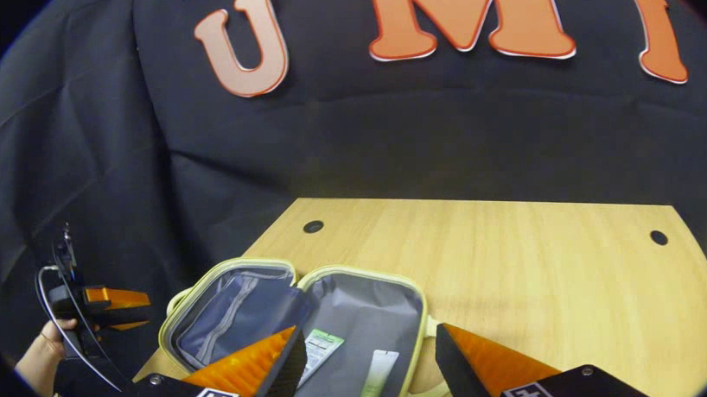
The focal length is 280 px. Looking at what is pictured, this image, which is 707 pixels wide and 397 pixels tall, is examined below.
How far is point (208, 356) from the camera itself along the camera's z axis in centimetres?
32.3

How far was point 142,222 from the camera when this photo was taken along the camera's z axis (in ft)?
2.603

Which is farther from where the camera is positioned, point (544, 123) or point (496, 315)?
point (544, 123)

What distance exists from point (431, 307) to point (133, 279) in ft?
3.477

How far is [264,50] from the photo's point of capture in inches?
19.94

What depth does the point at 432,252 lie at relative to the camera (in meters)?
0.523

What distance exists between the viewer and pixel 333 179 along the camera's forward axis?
0.713 metres

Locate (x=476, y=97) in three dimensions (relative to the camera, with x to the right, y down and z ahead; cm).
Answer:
(22.5, -21.5, 44.7)

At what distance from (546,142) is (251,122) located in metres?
0.684

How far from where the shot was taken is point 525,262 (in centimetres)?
42.8

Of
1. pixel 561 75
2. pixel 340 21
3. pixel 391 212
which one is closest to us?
pixel 561 75

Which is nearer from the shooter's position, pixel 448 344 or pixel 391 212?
pixel 448 344

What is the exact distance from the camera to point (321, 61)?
495 millimetres

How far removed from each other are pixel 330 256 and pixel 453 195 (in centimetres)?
32.7

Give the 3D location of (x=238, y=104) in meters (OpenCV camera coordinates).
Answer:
(-0.292, -0.274, 0.628)

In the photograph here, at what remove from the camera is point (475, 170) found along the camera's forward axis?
1.832 feet

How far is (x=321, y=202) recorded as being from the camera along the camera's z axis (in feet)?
2.661

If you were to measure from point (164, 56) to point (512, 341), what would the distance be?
1.101 meters

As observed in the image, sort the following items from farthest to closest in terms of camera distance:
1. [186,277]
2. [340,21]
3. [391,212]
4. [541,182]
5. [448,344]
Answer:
[186,277], [391,212], [541,182], [340,21], [448,344]

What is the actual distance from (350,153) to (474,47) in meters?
0.382

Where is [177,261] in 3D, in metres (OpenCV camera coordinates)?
(-0.717, 0.280, 0.934)

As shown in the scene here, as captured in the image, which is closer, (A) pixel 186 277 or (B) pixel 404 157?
(B) pixel 404 157

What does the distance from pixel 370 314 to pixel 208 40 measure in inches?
30.60
